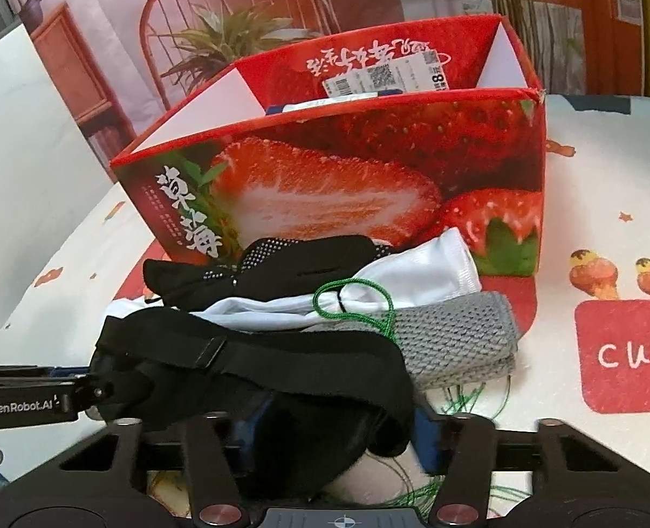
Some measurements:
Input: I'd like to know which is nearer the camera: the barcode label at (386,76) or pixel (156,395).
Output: Pixel (156,395)
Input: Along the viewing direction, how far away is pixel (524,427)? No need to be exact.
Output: 18 cm
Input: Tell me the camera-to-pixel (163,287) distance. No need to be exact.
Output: 30 cm
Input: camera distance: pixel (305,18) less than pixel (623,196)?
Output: No
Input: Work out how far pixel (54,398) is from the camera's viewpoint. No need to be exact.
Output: 16 cm
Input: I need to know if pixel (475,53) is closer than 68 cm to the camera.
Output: Yes
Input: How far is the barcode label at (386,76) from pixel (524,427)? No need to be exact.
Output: 37 cm
